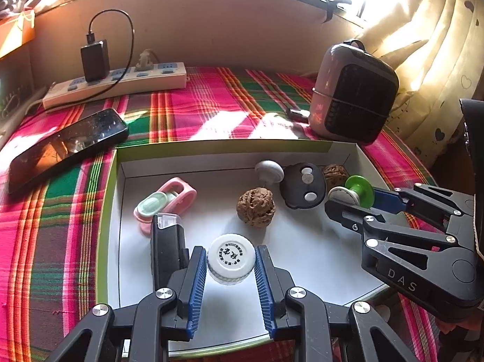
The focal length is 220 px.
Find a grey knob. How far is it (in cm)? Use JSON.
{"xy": [269, 170], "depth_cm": 17.3}
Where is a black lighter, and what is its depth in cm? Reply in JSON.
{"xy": [167, 250], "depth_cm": 11.6}
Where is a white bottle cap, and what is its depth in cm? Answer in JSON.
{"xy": [231, 260], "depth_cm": 11.0}
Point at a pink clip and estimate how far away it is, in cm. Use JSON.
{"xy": [167, 201], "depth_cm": 14.1}
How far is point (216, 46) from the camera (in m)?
0.380
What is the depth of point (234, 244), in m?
0.116
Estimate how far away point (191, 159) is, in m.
0.176
